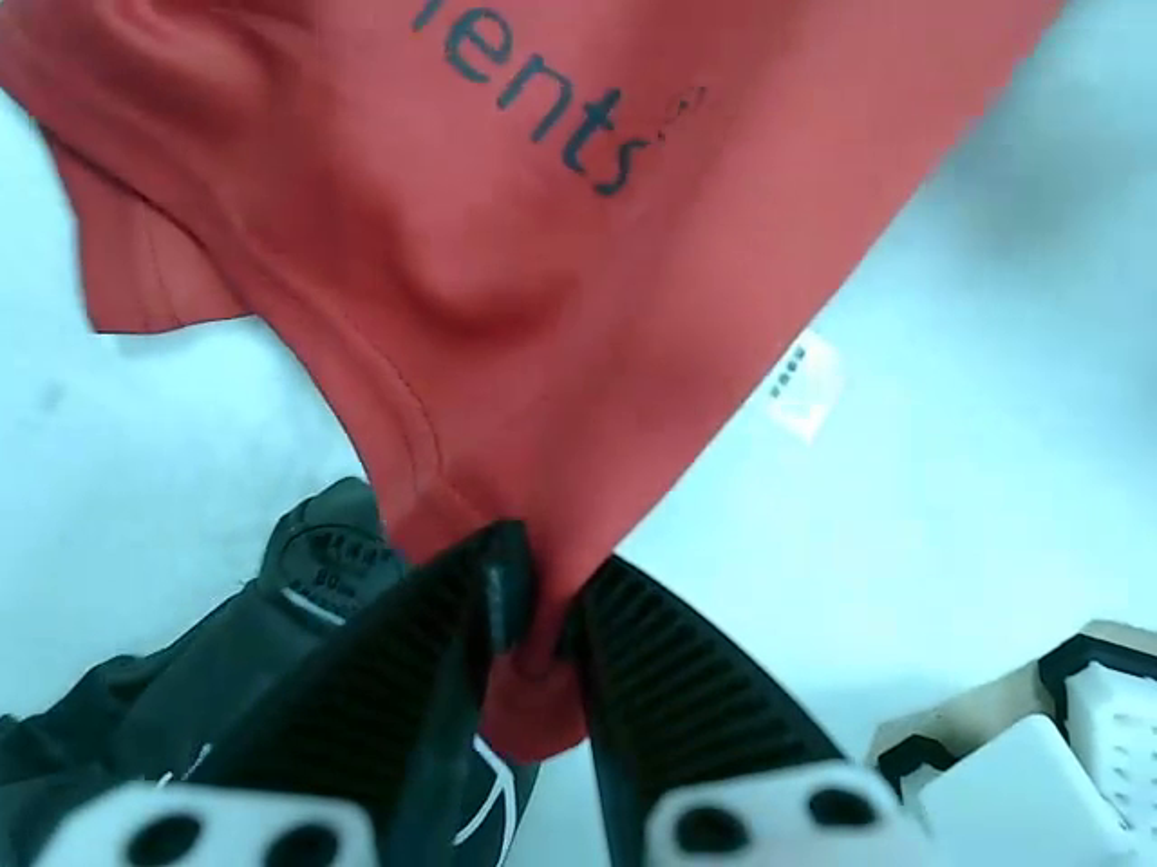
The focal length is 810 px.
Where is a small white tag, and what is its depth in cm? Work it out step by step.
Location: (799, 383)
Edge pixels: (780, 424), (831, 348)
Size in the image = sqrt((831 - 780)**2 + (424 - 348)**2) = 92 px
Real size ~ 2.3 cm
Depth = focal length * real size / size in the image = 810 * 2.3 / 92 = 20.2 cm
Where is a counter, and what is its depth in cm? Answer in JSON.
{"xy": [1013, 326], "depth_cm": 19.8}
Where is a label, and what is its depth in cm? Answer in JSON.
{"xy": [335, 566], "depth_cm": 20.6}
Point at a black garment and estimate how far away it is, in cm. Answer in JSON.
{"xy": [165, 707], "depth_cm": 23.0}
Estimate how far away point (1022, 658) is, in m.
0.228
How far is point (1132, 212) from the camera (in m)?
0.187
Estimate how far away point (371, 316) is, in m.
0.191
